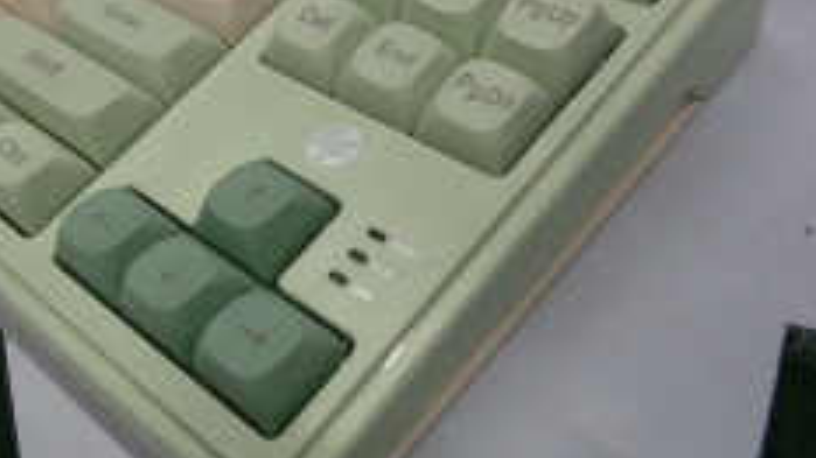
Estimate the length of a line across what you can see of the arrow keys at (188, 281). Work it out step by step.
Real size ≈ 1.6 cm
Edge pixels: (146, 329), (213, 253)
Size in the image = √((213 - 146)² + (329 - 253)²) = 101 px
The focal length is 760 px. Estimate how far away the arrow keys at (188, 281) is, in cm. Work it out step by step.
Distance from the camera = focal length × real size / size in the image = 760 × 1.6 / 101 = 12.0 cm
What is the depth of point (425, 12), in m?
0.140
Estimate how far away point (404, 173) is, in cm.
13.0
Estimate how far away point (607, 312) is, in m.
0.138
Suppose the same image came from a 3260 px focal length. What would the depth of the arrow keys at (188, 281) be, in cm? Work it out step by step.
Distance from the camera = focal length × real size / size in the image = 3260 × 1.6 / 101 = 51.6 cm
